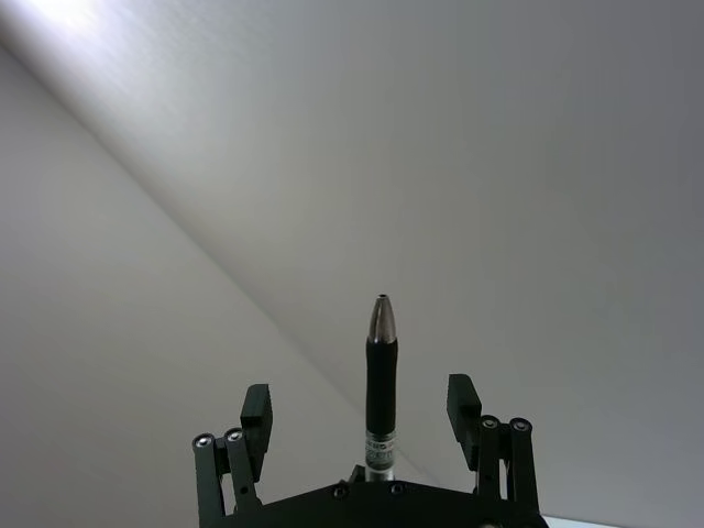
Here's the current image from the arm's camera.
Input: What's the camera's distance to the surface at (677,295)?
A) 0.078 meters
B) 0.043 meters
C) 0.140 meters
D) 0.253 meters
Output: D
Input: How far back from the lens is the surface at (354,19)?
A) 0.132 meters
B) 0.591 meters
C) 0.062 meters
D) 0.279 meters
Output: D
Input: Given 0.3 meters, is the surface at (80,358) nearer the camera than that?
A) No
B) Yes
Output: A
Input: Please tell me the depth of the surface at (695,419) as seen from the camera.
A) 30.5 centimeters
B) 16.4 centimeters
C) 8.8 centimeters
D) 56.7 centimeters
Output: A
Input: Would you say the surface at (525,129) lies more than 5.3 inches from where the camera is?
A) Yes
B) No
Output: A
